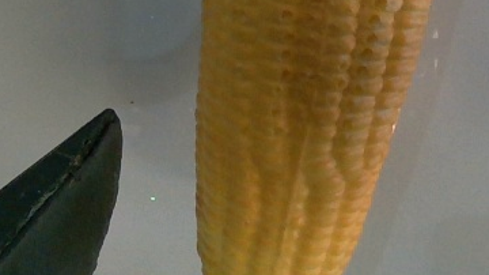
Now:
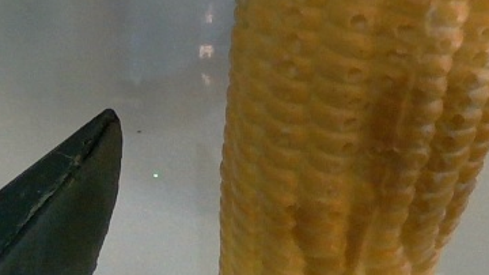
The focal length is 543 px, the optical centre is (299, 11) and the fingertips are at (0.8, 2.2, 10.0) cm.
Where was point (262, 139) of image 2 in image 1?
[224, 77]
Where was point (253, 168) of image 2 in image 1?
[218, 101]
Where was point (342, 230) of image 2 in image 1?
[285, 145]
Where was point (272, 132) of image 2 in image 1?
[231, 69]
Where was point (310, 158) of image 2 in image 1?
[259, 86]
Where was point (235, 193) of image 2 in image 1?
[206, 127]
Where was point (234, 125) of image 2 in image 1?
[206, 74]
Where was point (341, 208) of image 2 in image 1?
[283, 125]
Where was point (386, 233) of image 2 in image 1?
[319, 146]
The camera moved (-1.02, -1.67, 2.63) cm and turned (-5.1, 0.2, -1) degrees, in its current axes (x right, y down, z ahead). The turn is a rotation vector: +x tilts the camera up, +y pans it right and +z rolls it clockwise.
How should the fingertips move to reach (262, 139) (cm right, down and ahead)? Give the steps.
Same point in image 1: (224, 77)
Lens distortion: small
Corrected for the turn = (224, 77) rotated by (5.1, -0.2, 1) degrees = (222, 27)
Shift in y = 27 - 139 = -112 px
Pixels from centre = 27 - 11 = 16 px
Depth = (focal length * move down - pixels from centre * move ahead) / shift = (543 * (-1.67) - 16 * 2.63) / (-112) = (-906.81 - 42.08) / (-112) = -948.89 / (-112) = 8.5 cm
Right of the camera = (x - centre x) * depth / focal length = (262 - 299) * 8.5 / 543 = -0.6 cm
Down from the camera = (y - centre y) * depth / focal length = (139 - 11) * 8.5 / 543 = 2.0 cm
Offset = (right, down, depth) - fingertips = (-0.6, 2.0, 8.5) - (0.8, 2.2, 10.0) = (-1.4, -0.2, -1.5) cm
Would the fingertips close on that exact spot? yes
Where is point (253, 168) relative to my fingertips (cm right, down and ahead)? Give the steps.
Same point in image 1: (218, 101)
Lens distortion: small
Corrected for the turn = (218, 101) rotated by (5.1, -0.2, 1) degrees = (216, 51)
Shift in y = 51 - 168 = -117 px
Pixels from centre = 51 - 11 = 40 px
Depth = (focal length * move down - pixels from centre * move ahead) / shift = (543 * (-1.67) - 40 * 2.63) / (-117) = (-906.81 - 105.2) / (-117) = -1012.01 / (-117) = 8.6 cm
Right of the camera = (x - centre x) * depth / focal length = (253 - 299) * 8.6 / 543 = -0.7 cm
Down from the camera = (y - centre y) * depth / focal length = (168 - 11) * 8.6 / 543 = 2.5 cm
Offset = (right, down, depth) - fingertips = (-0.7, 2.5, 8.6) - (0.8, 2.2, 10.0) = (-1.5, 0.3, -1.4) cm
Would the fingertips close on that exact spot? yes
